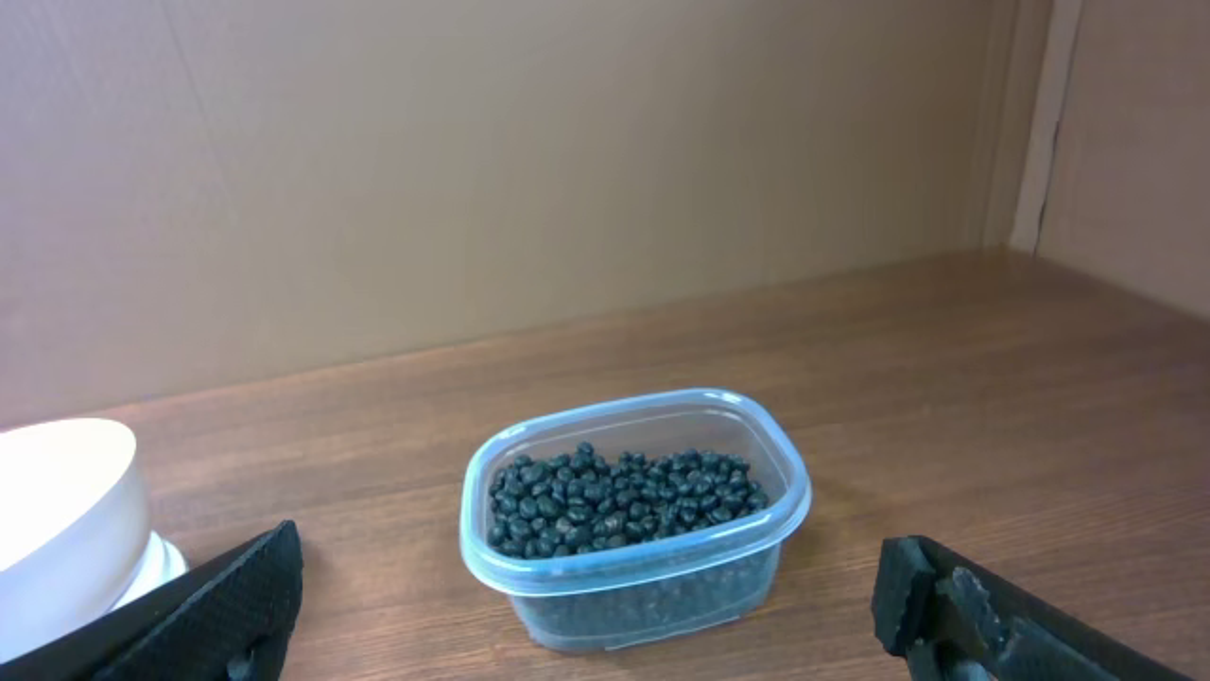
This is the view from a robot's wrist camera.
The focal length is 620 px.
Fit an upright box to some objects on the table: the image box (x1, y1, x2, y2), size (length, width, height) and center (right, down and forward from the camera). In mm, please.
- clear plastic container: [459, 390, 811, 653]; [156, 116, 73]; [16, 95, 308] mm

